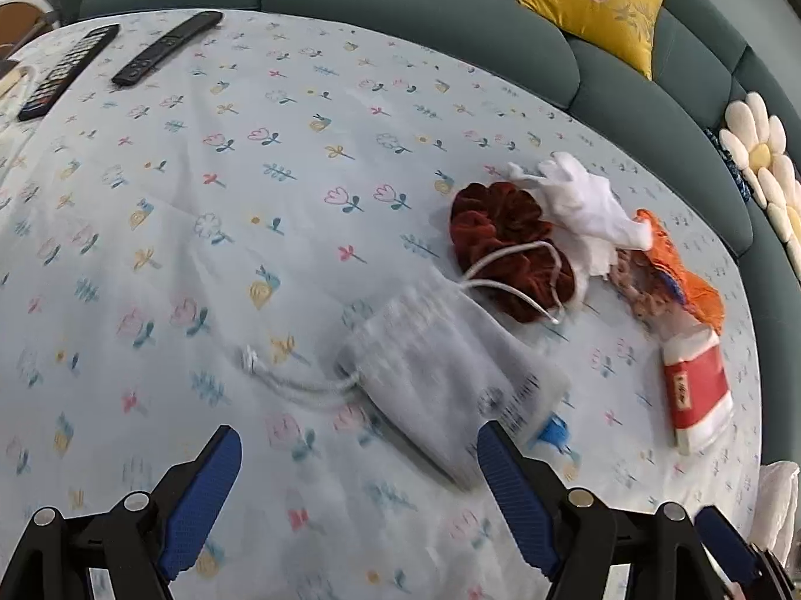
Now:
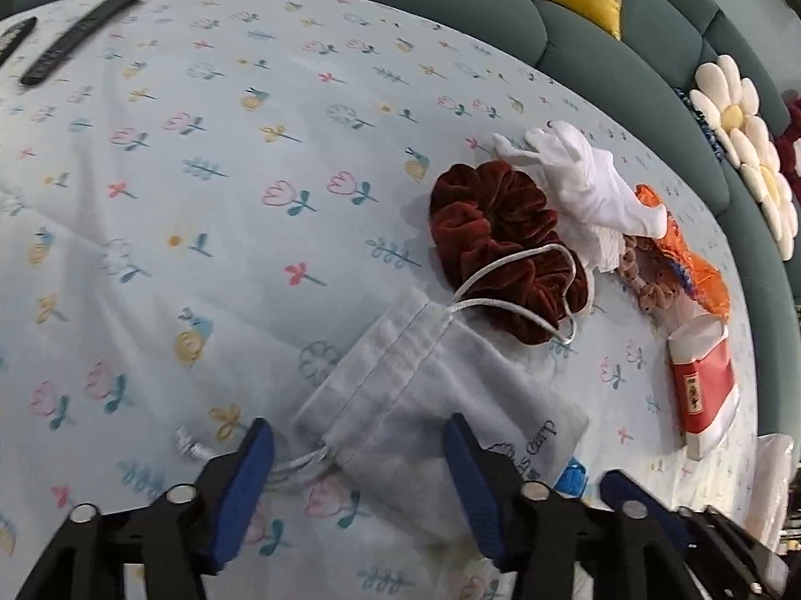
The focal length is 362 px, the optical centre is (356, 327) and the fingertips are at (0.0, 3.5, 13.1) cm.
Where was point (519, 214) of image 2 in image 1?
[520, 223]
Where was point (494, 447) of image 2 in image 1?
[487, 391]
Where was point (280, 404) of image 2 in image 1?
[325, 341]
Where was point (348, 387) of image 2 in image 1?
[377, 331]
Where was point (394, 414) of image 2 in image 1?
[411, 355]
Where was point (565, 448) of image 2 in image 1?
[547, 402]
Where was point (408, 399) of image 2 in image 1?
[422, 345]
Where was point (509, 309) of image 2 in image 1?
[505, 289]
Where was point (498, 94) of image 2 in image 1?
[518, 130]
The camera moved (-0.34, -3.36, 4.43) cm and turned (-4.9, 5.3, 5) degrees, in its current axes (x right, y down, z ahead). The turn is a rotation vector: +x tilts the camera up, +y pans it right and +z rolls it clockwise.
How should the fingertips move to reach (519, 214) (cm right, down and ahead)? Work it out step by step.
In image 1: (520, 223)
Lens distortion: noticeable, but triangulation still works here
With the camera's turn undone = (520, 223) rotated by (4.9, -5.3, -5) degrees = (475, 180)
Disparity in x = 475 - 519 = -44 px
Pixels from centre = 475 - 356 = 119 px
Depth = (focal length × move right - pixels from centre × move ahead) / disparity = (362 × (-0.34) - 119 × 4.43) / (-44) = (-123.08 - 527.17) / (-44) = -650.25 / (-44) = 14.8 cm
Right of the camera ≈ 7.4 cm
Down from the camera ≈ -5.2 cm
From the fingertips = (right, down, depth) - fingertips = (7.4, -5.2, 14.8) - (0.0, 3.5, 13.1) = (7.4, -8.7, 1.7) cm
Between the fingers? no
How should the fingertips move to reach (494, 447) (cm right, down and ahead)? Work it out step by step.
In image 1: (487, 391)
Lens distortion: noticeable, but triangulation still works here
With the camera's turn undone = (487, 391) rotated by (4.9, -5.3, -5) degrees = (453, 348)
Disparity in y = 348 - 447 = -99 px
Pixels from centre = 348 - 327 = 21 px
Depth = (focal length × move down - pixels from centre × move ahead) / disparity = (362 × (-3.36) - 21 × 4.43) / (-99) = (-1216.32 - 93.03) / (-99) = -1309.35 / (-99) = 13.2 cm
Right of the camera ≈ 5.5 cm
Down from the camera ≈ 4.8 cm
From the fingertips = (right, down, depth) - fingertips = (5.5, 4.8, 13.2) - (0.0, 3.5, 13.1) = (5.5, 1.3, 0.1) cm
Between the fingers? no
